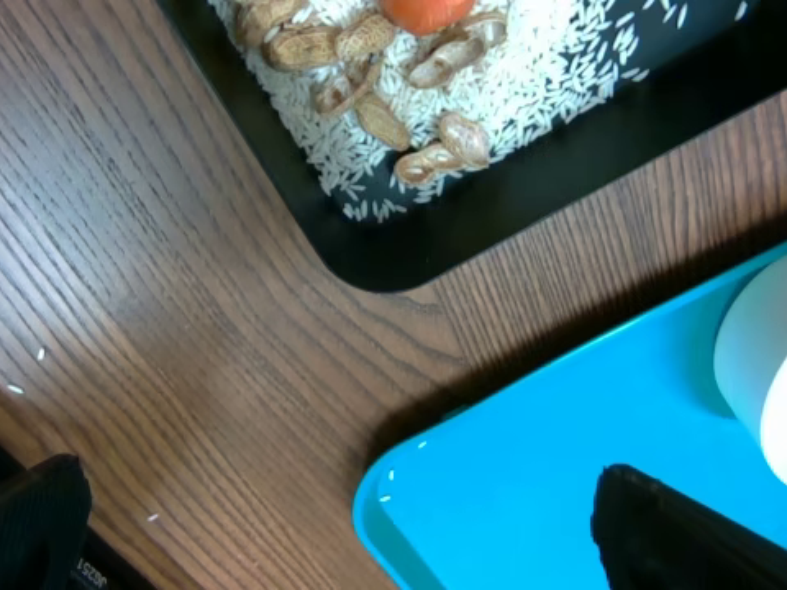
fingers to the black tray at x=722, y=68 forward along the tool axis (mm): 117
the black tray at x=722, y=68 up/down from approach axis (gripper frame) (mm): 64 up
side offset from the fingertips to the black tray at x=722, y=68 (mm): 124 right
